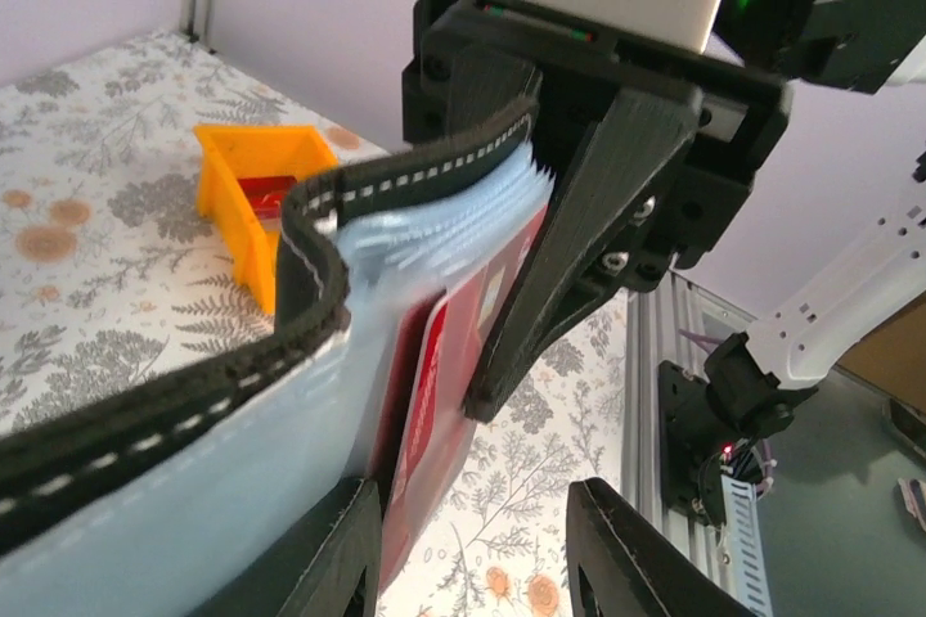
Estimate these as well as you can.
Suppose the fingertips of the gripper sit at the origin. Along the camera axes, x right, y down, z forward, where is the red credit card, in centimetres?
[-0.7, -2.4, -1.1]

